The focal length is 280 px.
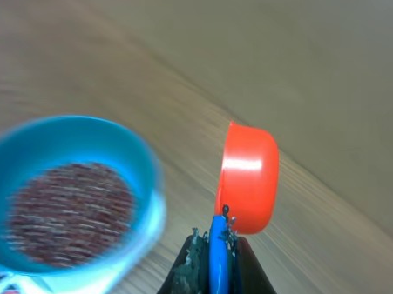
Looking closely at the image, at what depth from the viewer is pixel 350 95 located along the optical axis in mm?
359

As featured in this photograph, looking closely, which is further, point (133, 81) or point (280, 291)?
point (133, 81)

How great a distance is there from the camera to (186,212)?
393mm

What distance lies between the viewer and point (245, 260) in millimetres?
72

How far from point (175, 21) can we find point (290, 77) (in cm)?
23.4

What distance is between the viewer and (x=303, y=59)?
379 millimetres

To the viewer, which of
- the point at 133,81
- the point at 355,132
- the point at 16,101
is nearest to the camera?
the point at 355,132

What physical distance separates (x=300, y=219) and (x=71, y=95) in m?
0.417

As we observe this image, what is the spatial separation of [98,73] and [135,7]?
0.152 metres

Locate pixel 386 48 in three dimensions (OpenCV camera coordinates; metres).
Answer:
(0.218, -0.114, 0.303)

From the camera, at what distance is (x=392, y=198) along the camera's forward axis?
39.4 cm

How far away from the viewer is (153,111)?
1.639ft

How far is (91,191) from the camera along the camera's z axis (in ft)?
1.104

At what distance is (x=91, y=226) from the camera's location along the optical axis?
313mm

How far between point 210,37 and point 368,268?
1.425 feet

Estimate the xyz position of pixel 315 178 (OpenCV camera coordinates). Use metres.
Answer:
(0.204, 0.053, 0.468)

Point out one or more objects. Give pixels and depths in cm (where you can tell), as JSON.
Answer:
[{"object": "cup", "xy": [249, 180]}, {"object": "bowl", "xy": [146, 170], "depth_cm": 32.5}]

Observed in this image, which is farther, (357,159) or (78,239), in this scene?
(357,159)
